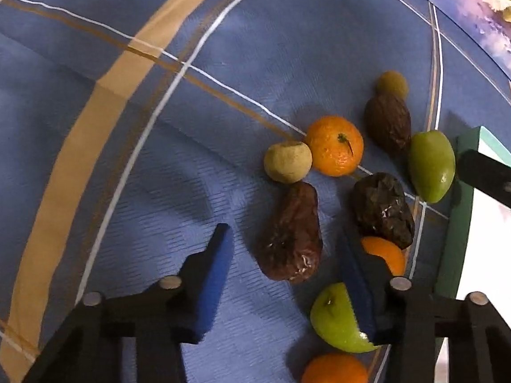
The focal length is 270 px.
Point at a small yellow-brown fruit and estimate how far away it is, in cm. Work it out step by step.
Pixel: (286, 160)
Endpoints: (263, 162), (312, 162)
Size in pixels = 312 - 263 = 49 px
Physical size ~ 2.6 cm
Depth = focal length * physical size / size in pixels = 270 * 2.6 / 49 = 14.3 cm
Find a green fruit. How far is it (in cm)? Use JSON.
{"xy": [433, 163], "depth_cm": 16.8}
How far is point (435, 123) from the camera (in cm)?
21.8
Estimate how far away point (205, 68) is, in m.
0.162
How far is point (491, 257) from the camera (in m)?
0.203
